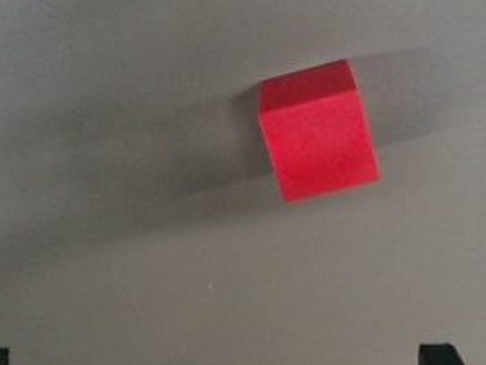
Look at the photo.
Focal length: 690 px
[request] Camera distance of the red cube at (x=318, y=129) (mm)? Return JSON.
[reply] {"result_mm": 240}
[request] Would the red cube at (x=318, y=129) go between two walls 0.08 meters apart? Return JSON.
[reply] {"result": true}
